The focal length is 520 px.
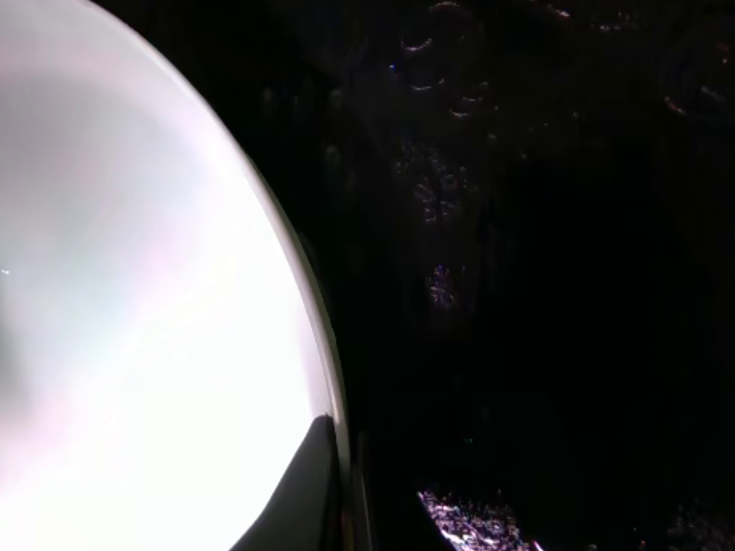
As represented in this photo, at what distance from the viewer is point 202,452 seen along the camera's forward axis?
0.379ft

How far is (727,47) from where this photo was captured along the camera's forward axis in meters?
0.08

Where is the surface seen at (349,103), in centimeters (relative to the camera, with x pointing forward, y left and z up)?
(9.8, 0.3, 3.3)

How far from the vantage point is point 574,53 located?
0.281 feet

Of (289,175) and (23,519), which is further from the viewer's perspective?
(23,519)

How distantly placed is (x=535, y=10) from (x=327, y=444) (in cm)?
7.8

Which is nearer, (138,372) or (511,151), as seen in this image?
(511,151)

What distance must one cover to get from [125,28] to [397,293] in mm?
82

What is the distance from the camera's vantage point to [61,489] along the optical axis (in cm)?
13.0

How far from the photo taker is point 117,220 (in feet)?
0.38

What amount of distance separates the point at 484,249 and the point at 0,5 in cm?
12.2

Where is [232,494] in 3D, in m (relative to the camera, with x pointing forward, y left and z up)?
(0.114, 0.030, -0.048)

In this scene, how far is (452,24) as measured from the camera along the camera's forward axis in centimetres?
9.1

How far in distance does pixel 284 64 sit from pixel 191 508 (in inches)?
3.93

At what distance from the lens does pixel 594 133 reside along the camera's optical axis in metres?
0.09

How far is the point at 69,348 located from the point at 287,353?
0.06 metres

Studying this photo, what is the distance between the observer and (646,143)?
0.274 feet

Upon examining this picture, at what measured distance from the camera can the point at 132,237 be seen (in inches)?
4.56

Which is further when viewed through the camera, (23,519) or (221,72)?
(23,519)

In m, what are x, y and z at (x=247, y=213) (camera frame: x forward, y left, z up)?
(0.105, 0.025, 0.013)

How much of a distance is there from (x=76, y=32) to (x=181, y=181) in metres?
0.04
